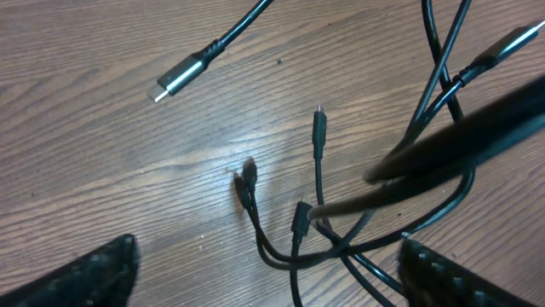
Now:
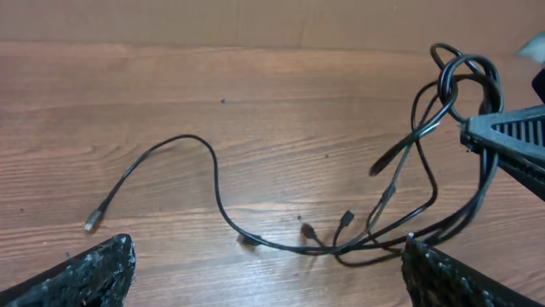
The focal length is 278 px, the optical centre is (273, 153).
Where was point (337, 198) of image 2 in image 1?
[301, 122]
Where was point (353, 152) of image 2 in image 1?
[317, 48]
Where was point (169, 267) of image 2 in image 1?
hidden
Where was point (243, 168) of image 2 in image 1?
[154, 104]
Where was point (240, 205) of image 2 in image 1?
[160, 163]
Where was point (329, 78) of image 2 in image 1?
out of view
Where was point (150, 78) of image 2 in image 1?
out of view
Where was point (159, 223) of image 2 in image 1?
[39, 217]
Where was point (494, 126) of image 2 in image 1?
moved
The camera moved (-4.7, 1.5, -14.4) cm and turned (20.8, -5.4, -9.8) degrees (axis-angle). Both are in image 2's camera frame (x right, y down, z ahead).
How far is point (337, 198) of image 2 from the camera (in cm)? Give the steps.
Match in image 1: (301, 122)
Lens distortion: small
Corrected for the turn = (301, 122) rotated by (-20.8, 5.4, 9.8) degrees = (325, 232)
Parallax in y = 232 - 198 = 34 px
Pixels from centre = 232 - 153 = 79 px
Depth = (focal length * move down - pixels from centre * move ahead) / parallax = (278 * 1.5 - 79 * (-14.4)) / 34 = (417 - (-1137.6)) / 34 = 1554.6 / 34 = 45.7 cm
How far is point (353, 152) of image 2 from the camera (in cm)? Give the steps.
Match in image 1: (317, 48)
Lens distortion: small
Corrected for the turn = (317, 48) rotated by (-20.8, 5.4, 9.8) degrees = (349, 163)
Parallax in y = 163 - 152 = 11 px
Pixels from centre = 163 - 153 = 10 px
Depth = (focal length * move down - pixels from centre * move ahead) / parallax = (278 * 1.5 - 10 * (-14.4)) / 11 = (417 - (-144)) / 11 = 561 / 11 = 51.0 cm
